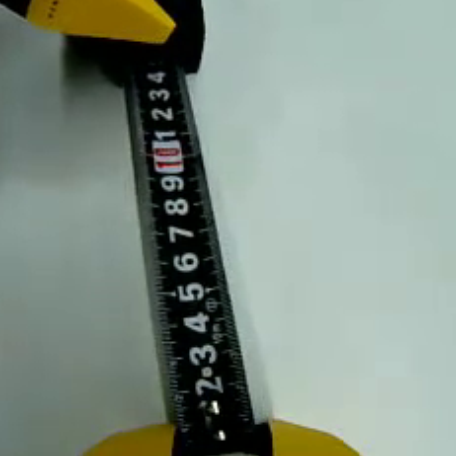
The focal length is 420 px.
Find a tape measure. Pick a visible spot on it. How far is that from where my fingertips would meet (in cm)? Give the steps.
Where the fingertips would meet: at (233, 407), depth: about 12.5 cm
Tape measure: at (198, 336), depth: about 11.6 cm
Ahead = object depth - fingertip depth = 11.6 - 12.5 = -0.9 cm
Right of the fingertips: about -1.0 cm
Down from the fingertips: about -2.7 cm
Total distance = sqrt(ahead^2 + right^2 + down^2) = sqrt((-0.9)^2 + (-1.0)^2 + (-2.7)^2) = 3.0 cm
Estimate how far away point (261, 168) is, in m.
0.158
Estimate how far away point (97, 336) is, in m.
0.140
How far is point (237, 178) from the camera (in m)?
0.157
